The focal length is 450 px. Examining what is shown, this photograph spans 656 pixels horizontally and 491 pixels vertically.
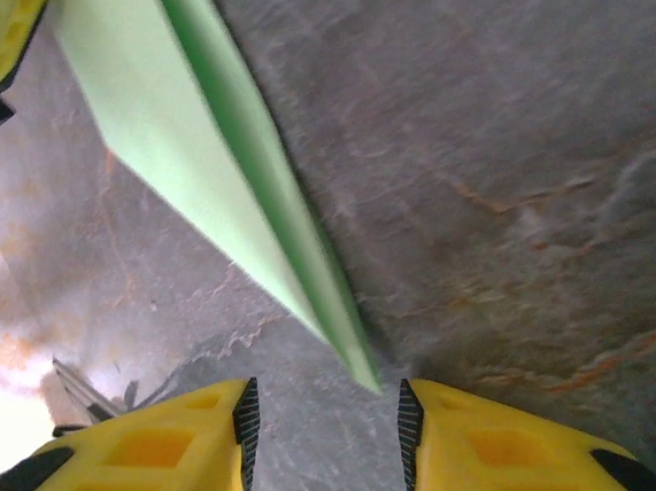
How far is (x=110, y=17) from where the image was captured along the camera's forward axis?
0.387ft

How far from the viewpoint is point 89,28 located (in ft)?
0.43

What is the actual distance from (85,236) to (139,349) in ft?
0.23

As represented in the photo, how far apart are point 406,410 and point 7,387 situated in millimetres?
729

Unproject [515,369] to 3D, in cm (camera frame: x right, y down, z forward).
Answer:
(3.1, 2.1, 7.5)

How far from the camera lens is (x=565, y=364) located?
6.8 centimetres

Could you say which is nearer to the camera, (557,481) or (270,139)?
(557,481)

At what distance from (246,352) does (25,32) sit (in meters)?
0.12

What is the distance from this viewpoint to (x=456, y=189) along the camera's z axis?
0.07m

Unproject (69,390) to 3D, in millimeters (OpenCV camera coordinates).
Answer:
(-367, 206, 639)

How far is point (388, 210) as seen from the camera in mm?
80

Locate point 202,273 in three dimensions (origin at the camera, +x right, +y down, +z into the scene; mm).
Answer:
(-41, 9, 149)

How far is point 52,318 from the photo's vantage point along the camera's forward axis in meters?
0.47

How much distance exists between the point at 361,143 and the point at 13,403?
75.1 cm

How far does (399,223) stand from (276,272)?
4.1 cm

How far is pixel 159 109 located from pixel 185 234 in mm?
42

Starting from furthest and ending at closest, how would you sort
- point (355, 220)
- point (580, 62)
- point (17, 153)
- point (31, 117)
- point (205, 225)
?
point (17, 153) → point (31, 117) → point (205, 225) → point (355, 220) → point (580, 62)

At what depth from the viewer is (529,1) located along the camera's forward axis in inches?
2.02

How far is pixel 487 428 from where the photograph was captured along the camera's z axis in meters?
0.07

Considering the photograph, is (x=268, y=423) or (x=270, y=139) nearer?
(x=270, y=139)

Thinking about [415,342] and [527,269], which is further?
[415,342]

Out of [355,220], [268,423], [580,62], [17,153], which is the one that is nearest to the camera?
[580,62]

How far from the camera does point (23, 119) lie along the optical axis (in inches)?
9.19
